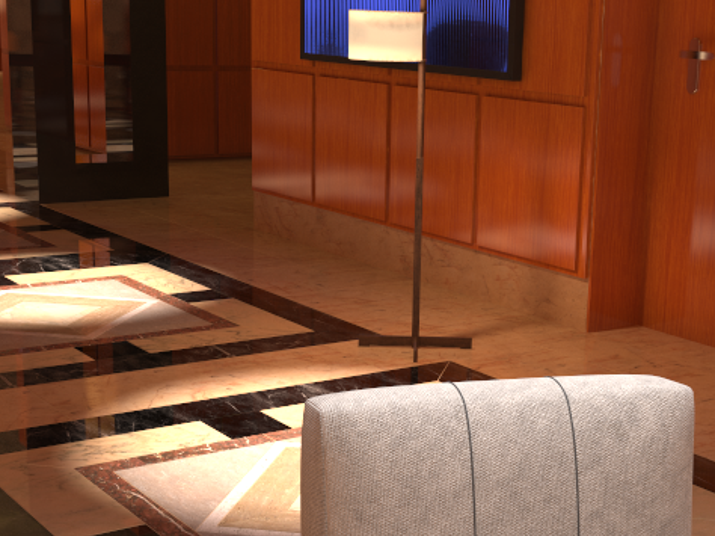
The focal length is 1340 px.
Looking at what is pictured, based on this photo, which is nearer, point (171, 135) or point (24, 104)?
point (24, 104)

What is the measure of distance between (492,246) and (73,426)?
2642mm

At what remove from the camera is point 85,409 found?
492 centimetres

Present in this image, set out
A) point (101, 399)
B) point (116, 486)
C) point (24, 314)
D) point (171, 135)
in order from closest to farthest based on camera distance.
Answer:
point (116, 486), point (101, 399), point (24, 314), point (171, 135)

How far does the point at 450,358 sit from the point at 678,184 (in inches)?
54.1

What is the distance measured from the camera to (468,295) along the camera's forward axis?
6966 millimetres

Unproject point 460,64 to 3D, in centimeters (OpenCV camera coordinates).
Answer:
(52, -101, 669)

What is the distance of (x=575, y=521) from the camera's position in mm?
1753

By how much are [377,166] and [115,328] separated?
78.5 inches

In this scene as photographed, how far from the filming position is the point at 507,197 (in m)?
6.54

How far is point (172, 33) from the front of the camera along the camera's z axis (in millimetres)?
12151

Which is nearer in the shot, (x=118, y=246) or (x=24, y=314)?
(x=24, y=314)

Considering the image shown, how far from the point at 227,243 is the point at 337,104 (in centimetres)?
117

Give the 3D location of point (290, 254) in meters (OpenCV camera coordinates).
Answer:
(-0.39, -0.08, 8.02)

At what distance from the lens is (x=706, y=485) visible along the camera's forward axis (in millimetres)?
4177

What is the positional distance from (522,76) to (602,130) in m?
0.55

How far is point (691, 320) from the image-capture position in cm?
606

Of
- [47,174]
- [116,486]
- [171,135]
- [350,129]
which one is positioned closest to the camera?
[116,486]

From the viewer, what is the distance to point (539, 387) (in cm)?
180

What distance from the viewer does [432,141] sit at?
7.04 m

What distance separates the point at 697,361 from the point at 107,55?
19.6 feet

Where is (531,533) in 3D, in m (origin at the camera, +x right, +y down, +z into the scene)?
(0.23, 0.35, 1.74)

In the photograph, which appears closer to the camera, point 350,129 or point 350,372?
point 350,372
